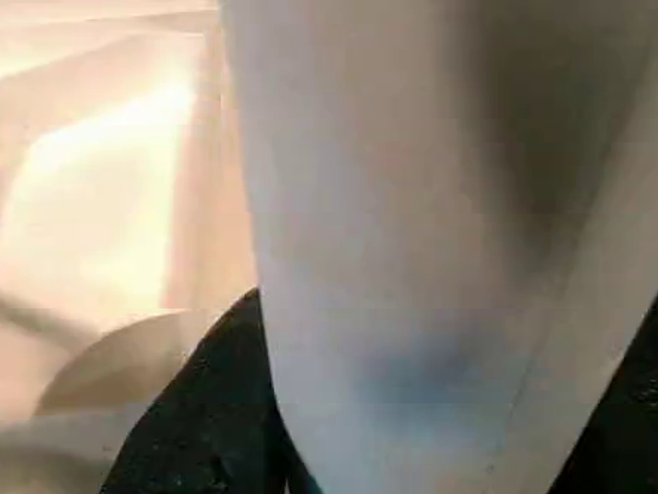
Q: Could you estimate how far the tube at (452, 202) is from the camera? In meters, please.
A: 0.048 meters.
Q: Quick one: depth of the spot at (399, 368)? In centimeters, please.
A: 6.0 centimeters.
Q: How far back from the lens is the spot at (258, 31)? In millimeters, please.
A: 47 millimeters.
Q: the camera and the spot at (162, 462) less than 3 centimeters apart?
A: No.
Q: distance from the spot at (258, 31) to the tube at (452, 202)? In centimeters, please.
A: 2.1 centimeters.
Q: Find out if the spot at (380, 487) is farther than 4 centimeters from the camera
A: Yes.
